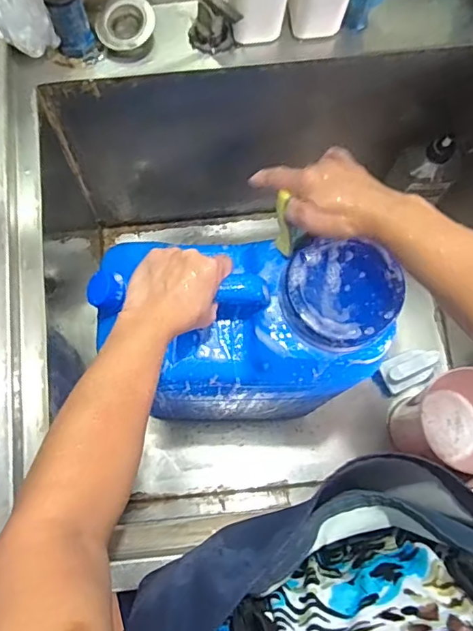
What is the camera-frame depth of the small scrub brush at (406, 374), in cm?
89.0
